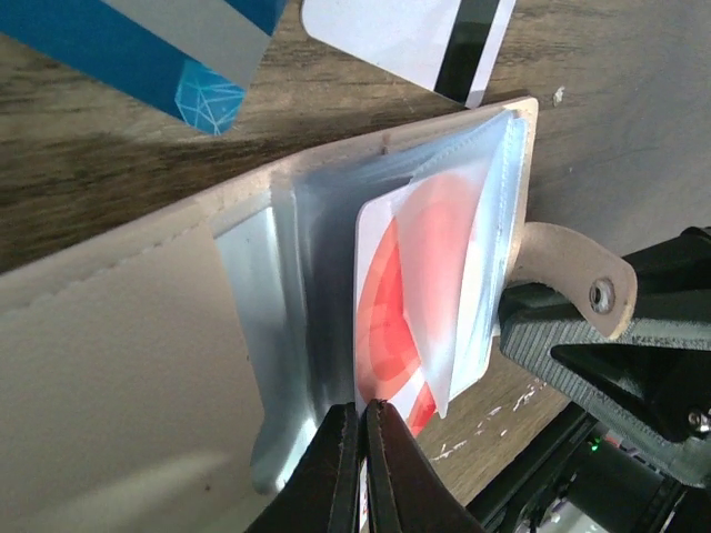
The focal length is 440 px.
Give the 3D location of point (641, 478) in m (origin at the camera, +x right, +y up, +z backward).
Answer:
(0.218, -0.161, -0.333)

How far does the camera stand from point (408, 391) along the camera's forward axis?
0.108 metres

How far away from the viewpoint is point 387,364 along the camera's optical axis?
9.5 centimetres

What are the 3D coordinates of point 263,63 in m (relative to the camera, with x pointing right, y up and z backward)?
(-0.015, 0.032, -0.067)

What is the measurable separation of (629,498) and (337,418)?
355 millimetres

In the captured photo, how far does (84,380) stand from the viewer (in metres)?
0.063

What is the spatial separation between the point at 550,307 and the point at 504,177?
49 millimetres

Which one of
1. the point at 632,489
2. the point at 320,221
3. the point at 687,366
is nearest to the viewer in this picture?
the point at 320,221

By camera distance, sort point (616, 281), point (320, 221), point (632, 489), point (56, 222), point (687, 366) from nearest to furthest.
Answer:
point (56, 222) < point (320, 221) < point (616, 281) < point (687, 366) < point (632, 489)

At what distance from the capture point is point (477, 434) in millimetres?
211

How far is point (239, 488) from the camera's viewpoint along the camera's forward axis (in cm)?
9.5

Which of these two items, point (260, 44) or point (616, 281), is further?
point (616, 281)

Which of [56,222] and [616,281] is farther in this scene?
[616,281]

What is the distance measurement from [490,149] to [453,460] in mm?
155

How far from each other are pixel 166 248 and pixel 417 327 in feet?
0.189

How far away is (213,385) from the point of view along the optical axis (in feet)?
0.260

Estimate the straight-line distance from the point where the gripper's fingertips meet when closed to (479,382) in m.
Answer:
0.101

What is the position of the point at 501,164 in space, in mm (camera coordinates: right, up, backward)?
(35, 26, -109)

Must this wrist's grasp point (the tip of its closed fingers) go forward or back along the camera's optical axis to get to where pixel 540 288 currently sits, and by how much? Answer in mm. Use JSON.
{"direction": "forward", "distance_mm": 50}

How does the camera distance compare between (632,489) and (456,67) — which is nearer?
(456,67)

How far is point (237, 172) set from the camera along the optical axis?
7.1 cm

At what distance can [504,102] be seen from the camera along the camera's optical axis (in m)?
0.111

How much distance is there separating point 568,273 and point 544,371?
3.5cm

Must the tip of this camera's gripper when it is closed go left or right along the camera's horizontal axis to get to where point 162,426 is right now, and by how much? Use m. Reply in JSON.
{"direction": "left", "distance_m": 0.035}

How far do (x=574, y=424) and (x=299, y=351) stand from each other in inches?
13.36

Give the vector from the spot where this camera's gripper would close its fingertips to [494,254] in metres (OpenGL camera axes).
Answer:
(0.038, 0.039, -0.028)

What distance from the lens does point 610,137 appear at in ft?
0.550
